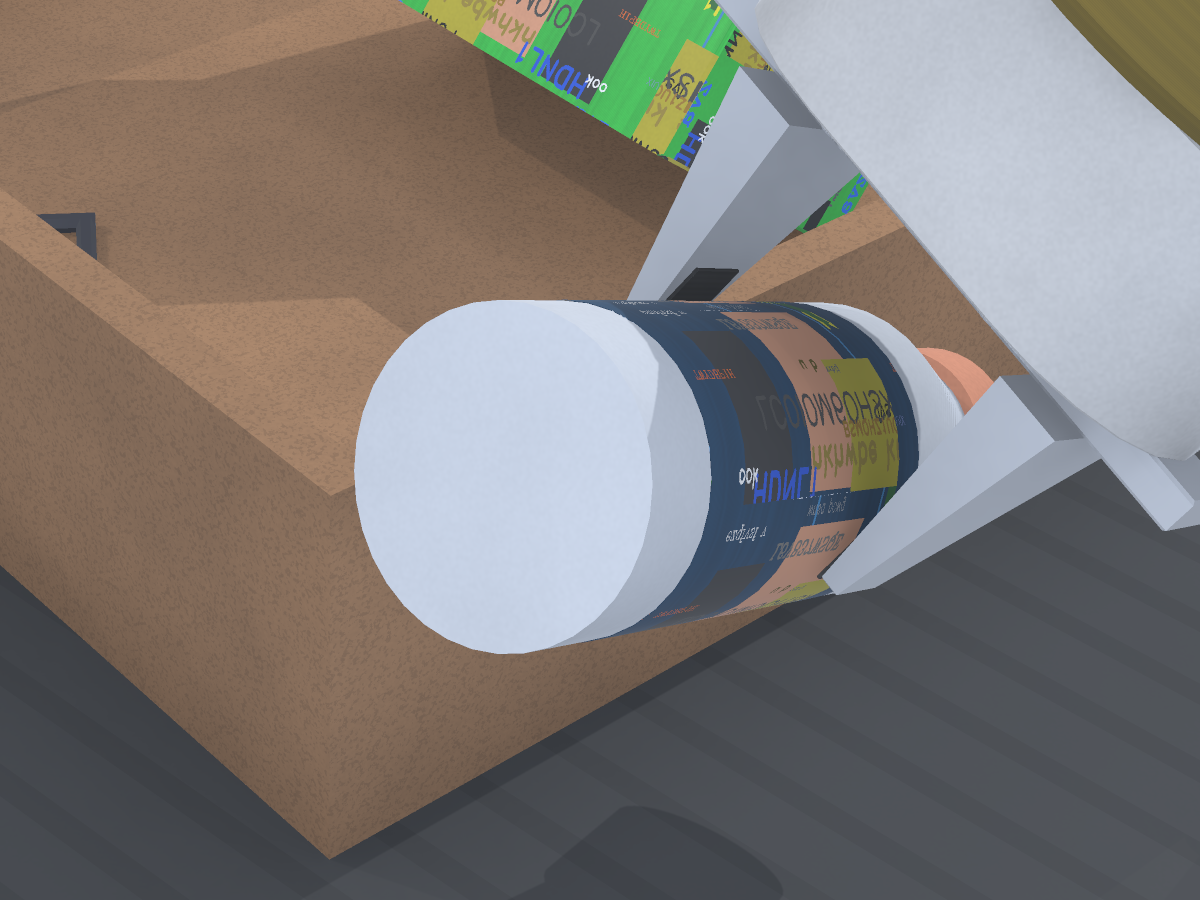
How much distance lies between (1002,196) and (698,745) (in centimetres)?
15.8

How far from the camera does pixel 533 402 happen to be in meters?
0.351

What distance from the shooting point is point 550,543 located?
351mm

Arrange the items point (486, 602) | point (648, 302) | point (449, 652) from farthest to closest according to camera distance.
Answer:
point (449, 652) > point (648, 302) > point (486, 602)

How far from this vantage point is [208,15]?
68.8 centimetres

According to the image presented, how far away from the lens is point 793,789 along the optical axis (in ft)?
1.580

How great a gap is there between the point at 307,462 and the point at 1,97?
259mm

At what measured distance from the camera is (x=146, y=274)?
1.946ft

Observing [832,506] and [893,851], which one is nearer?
[832,506]

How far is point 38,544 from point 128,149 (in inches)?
6.20

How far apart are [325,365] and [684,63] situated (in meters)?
0.095

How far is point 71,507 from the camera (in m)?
0.486

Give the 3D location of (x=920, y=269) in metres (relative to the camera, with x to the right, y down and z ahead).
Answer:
(0.057, -0.032, 0.499)

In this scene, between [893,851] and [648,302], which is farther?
[893,851]

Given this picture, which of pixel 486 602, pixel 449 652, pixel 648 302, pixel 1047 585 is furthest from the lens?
pixel 1047 585

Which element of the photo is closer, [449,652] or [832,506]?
[832,506]

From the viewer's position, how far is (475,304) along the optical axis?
1.164 feet

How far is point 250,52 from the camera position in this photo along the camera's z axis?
67.4 cm

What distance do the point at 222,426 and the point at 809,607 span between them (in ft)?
0.442

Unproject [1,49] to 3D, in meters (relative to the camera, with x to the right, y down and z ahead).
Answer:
(-0.142, -0.095, 0.668)

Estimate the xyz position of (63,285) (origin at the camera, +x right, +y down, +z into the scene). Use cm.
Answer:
(-8.7, -2.7, 45.8)

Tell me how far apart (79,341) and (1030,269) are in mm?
173

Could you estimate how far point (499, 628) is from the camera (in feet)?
1.165
